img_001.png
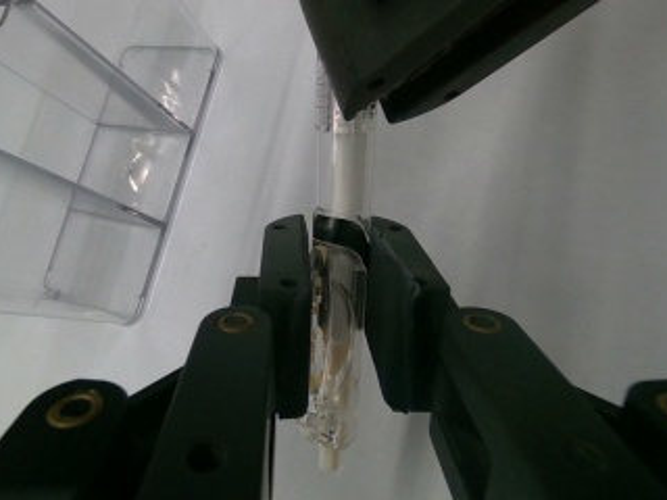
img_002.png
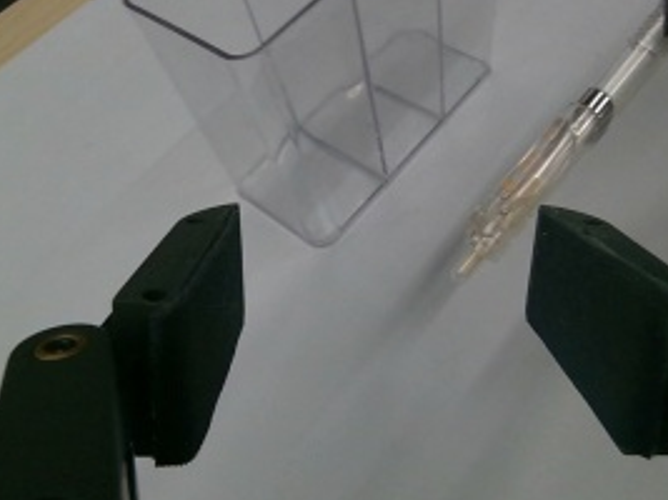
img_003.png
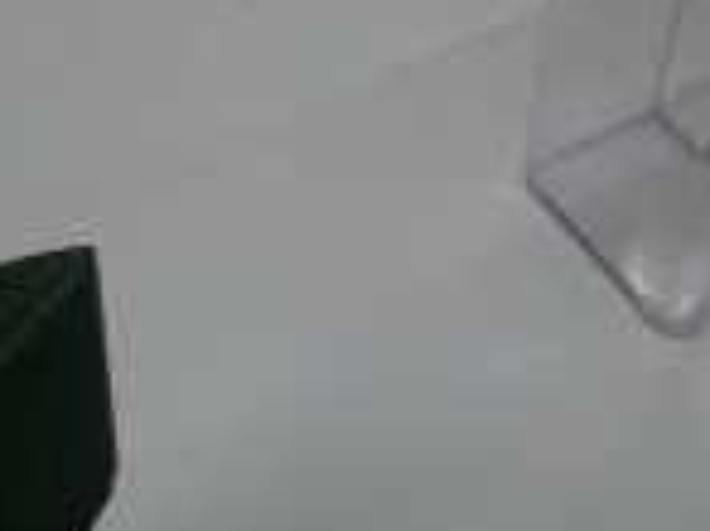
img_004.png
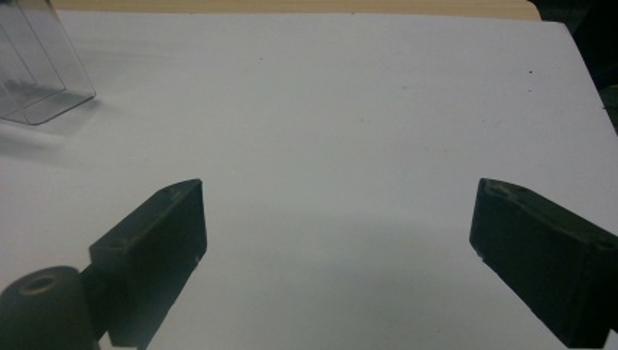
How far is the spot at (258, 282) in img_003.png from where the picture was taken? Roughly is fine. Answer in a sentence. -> The z-distance from the camera to the spot at (258, 282) in img_003.png is 0.23 m.
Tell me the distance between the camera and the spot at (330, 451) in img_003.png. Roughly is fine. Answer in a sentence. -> The image puts the spot at (330, 451) in img_003.png at a depth of 0.20 m.
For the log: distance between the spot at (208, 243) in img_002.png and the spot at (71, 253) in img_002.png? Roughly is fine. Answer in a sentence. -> A straight line from the spot at (208, 243) in img_002.png to the spot at (71, 253) in img_002.png would be 0.19 m long.
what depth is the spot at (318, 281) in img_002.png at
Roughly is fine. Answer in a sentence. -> From the lens, the spot at (318, 281) in img_002.png is about 0.22 m away.
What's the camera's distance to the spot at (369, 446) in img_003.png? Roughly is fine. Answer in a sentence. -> Measured from the camera, the spot at (369, 446) in img_003.png is 0.20 m away.
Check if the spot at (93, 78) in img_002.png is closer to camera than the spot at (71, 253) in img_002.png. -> no
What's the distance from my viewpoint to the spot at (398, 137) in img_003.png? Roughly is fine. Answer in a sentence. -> The spot at (398, 137) in img_003.png appears at a camera distance of 0.26 m.
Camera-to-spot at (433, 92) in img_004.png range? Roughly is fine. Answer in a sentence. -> The spot at (433, 92) in img_004.png lies at roughly 0.25 m from the camera.
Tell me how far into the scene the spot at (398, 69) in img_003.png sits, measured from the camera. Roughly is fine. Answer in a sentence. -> Along the camera's viewing axis, the spot at (398, 69) in img_003.png is 0.27 m out.
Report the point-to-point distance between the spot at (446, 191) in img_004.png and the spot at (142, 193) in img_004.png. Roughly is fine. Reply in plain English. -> Straight-line distance, the spot at (446, 191) in img_004.png to the spot at (142, 193) in img_004.png: 0.20 m.
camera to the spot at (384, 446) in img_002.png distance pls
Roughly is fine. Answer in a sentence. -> In camera coordinates, the spot at (384, 446) in img_002.png has a depth of 0.18 m.
